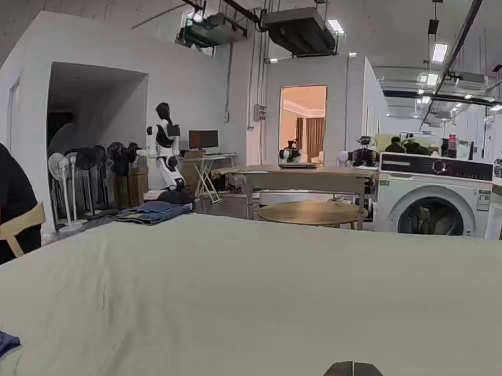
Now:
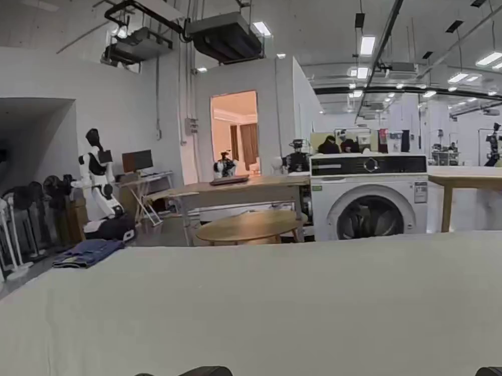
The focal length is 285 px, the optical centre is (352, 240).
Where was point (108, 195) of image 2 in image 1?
[171, 167]
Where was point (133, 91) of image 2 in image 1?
[205, 73]
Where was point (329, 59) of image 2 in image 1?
[400, 62]
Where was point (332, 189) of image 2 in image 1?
[398, 186]
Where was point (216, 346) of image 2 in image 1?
[278, 305]
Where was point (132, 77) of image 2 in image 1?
[205, 60]
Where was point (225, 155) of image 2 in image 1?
[292, 143]
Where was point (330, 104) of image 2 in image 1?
[397, 107]
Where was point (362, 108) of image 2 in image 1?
[429, 115]
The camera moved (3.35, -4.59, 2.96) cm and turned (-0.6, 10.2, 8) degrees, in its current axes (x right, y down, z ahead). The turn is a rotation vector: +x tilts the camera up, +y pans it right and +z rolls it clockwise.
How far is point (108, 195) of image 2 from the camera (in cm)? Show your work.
In image 1: (171, 167)
Lens distortion: too large to triangulate
Estimated depth ≈ 273.0 cm
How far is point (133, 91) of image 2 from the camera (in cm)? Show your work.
In image 1: (205, 73)
Lens distortion: too large to triangulate
Estimated depth ≈ 405.5 cm
